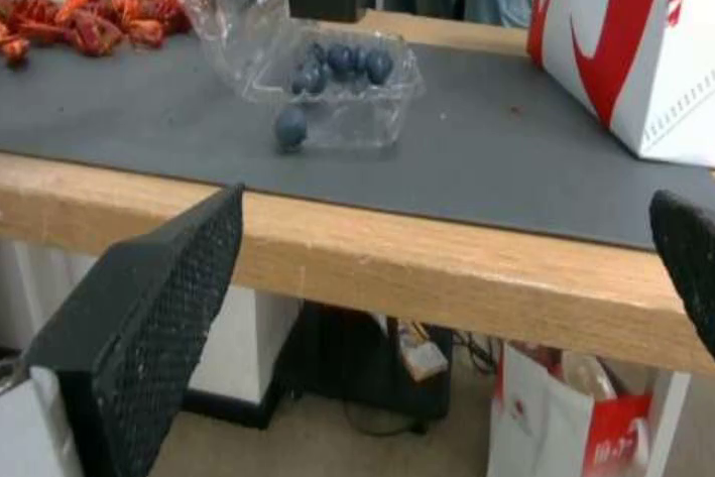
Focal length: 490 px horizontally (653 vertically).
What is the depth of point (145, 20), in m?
0.51
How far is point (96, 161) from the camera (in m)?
0.26
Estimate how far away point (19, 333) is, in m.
1.19
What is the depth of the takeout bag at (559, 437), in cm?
92.4
